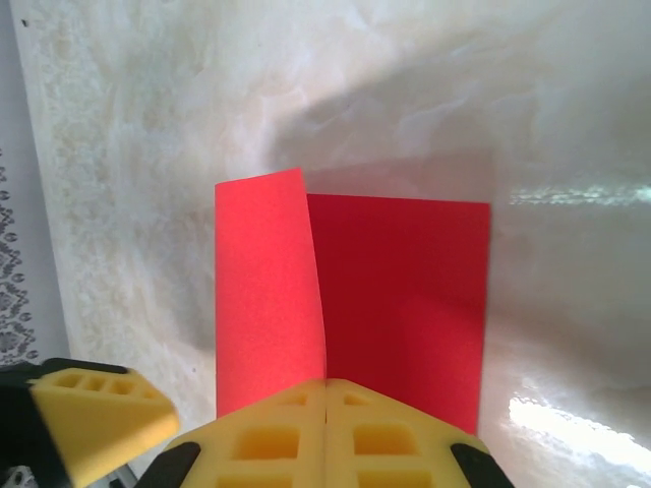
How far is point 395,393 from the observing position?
12.8 cm

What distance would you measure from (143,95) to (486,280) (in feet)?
0.756

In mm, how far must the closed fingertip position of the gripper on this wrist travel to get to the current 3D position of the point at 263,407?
22

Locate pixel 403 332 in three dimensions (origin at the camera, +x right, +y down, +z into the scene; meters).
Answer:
(0.024, 0.026, 0.123)

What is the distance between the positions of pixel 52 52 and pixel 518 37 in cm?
45.1

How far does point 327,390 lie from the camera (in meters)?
0.083

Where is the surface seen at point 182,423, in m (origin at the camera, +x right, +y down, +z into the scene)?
(-0.100, 0.123, 0.278)

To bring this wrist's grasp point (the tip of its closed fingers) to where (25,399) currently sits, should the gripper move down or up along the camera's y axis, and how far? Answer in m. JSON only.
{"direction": "down", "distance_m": 0.026}

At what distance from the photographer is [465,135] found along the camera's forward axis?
10.1 centimetres

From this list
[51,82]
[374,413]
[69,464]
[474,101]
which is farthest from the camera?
[51,82]

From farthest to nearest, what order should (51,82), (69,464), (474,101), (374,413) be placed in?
(51,82)
(69,464)
(474,101)
(374,413)

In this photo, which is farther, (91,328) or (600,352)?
(91,328)

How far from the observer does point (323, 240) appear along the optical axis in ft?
0.467

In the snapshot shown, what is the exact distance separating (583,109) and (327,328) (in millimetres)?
101

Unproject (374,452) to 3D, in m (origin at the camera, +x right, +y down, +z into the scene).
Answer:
(0.009, 0.037, 0.071)

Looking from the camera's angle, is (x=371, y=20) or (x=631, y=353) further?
(x=371, y=20)

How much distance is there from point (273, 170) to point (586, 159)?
0.109 metres

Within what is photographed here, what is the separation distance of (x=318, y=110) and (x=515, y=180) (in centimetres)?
7.1

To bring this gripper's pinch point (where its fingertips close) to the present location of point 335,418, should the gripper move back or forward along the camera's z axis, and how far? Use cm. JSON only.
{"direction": "back", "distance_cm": 2.2}

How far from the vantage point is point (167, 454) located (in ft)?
0.197

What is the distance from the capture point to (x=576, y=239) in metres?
0.087

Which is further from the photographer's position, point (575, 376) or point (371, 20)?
point (371, 20)

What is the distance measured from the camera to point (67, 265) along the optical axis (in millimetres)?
486

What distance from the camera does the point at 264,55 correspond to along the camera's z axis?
153mm

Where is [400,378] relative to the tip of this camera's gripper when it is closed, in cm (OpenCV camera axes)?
(2.3, 0.6, 3.2)

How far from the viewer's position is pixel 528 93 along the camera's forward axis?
89 mm

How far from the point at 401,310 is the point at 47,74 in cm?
47.5
